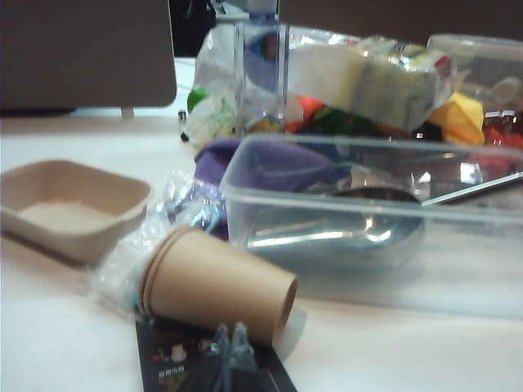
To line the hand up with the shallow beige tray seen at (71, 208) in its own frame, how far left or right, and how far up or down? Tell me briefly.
Go 22.6 cm to the left and 14.6 cm down.
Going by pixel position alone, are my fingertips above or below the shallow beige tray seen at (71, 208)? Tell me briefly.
The fingertips appear below the shallow beige tray seen at (71, 208) in the image.
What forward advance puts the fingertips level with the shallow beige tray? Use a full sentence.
In the pointing direction, the distance still to close between the jaws and the shallow beige tray is 31.1 cm.
